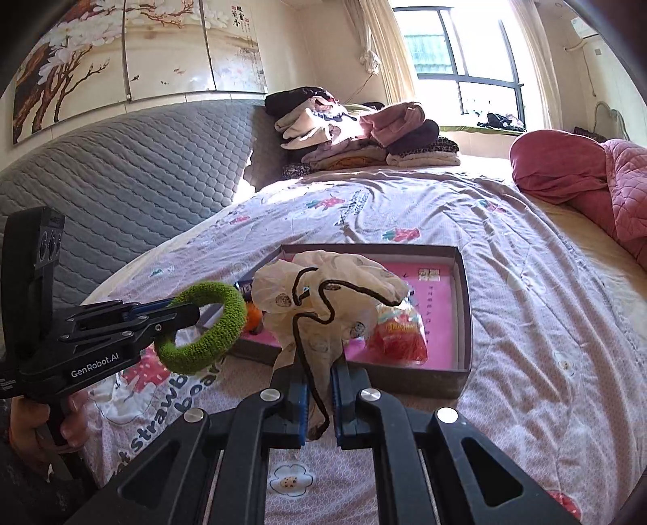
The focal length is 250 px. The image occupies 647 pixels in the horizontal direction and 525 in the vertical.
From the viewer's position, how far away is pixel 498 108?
6.532 feet

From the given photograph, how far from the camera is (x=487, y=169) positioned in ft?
2.744

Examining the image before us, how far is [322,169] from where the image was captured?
129.7cm

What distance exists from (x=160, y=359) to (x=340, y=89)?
2994mm

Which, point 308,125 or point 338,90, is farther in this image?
point 338,90

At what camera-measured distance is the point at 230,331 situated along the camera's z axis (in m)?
0.155

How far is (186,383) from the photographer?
23.1 centimetres

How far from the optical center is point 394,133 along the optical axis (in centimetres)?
101.0

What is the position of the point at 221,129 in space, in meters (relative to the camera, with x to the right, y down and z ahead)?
(-0.487, -0.750, 0.974)

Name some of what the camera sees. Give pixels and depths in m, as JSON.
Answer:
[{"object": "cream pouch", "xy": [323, 291], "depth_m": 0.114}]

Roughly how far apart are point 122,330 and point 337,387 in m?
0.136

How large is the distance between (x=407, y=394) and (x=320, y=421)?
0.116m

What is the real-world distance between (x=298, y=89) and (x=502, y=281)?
61.11 inches

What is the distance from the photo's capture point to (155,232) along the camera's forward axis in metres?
0.725

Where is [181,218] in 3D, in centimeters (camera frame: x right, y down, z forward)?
(-53.7, -24.7, 82.5)

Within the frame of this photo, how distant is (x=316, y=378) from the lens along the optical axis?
4.15 inches

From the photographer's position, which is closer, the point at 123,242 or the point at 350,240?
the point at 350,240

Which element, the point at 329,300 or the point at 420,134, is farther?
the point at 420,134
